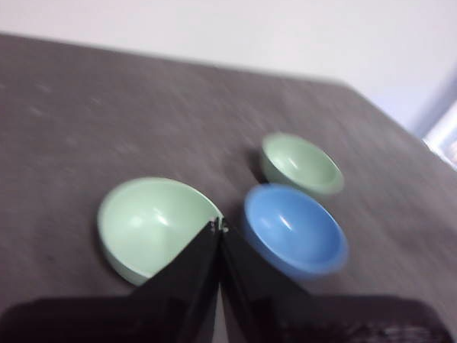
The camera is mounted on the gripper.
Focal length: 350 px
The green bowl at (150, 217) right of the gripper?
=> no
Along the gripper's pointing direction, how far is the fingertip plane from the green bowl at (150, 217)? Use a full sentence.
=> The along-axis distance from the fingertips to the green bowl at (150, 217) works out to 25.1 centimeters.
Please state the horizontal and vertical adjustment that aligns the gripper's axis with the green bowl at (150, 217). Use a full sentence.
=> In the gripper's frame, pointing the fingers straight at the green bowl at (150, 217) calls for a shift of 8.2 centimeters to the left and 13.9 centimeters down.
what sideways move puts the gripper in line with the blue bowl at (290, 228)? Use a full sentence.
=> The arm's lateral step to align the jaws with the blue bowl at (290, 228) is 10.4 centimeters to the right.
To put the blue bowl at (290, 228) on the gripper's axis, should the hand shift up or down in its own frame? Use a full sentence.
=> To aim directly at the blue bowl at (290, 228), the end effector must shift, in its own frame, down.
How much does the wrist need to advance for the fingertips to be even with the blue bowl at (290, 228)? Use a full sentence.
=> In the gripper's forward direction, the gap from the tips to the blue bowl at (290, 228) measures 31.9 centimeters.
